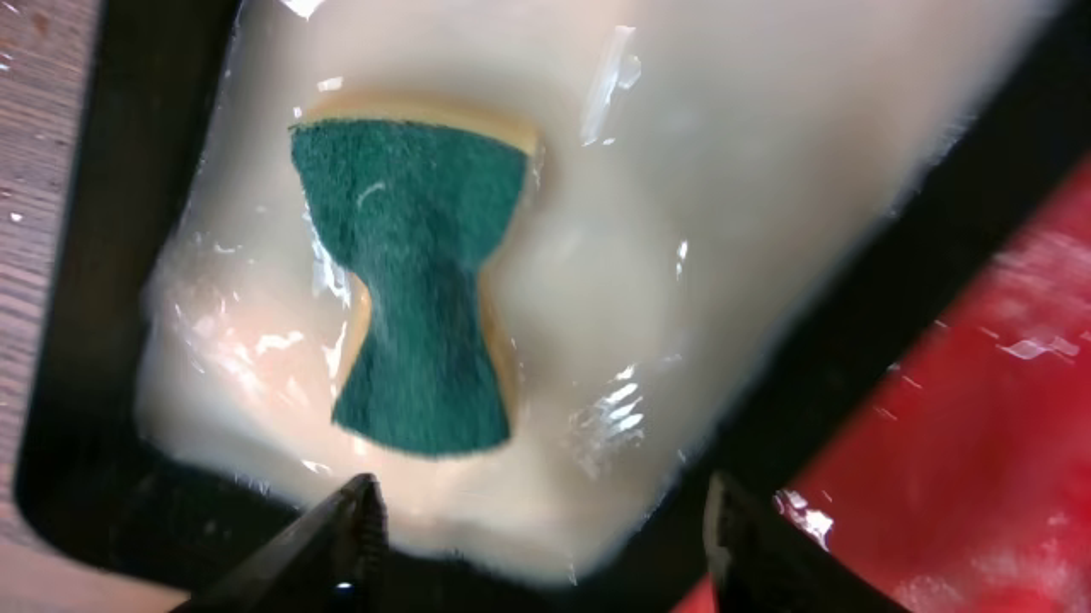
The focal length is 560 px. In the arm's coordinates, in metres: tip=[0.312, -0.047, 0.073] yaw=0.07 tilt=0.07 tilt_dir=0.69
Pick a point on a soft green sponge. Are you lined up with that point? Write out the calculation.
Soft green sponge: pixel (411, 162)
Spot straight below the gripper: (531, 310)
Offset right in the picture ≈ -0.028 m
Offset up in the picture ≈ 0.049 m
Picture right, in the arm's axes = (cos(yaw), sin(yaw)) = (cos(0.07), sin(0.07)) = (0.998, 0.070)
Picture up, in the arm's axes = (-sin(yaw), cos(yaw)) = (-0.070, 0.998)
Move = offset right * picture right + offset up * picture up = -0.028 * (0.998, 0.070) + 0.049 * (-0.070, 0.998) = (-0.031, 0.047) m
Goal = tip + move = (0.312, -0.047) + (-0.031, 0.047) = (0.281, 0.000) m
Distance to move = sqrt((-0.031)^2 + 0.047^2) = 0.056 m
Lined up (within 0.02 m)? 0.056 >= 0.02, so no
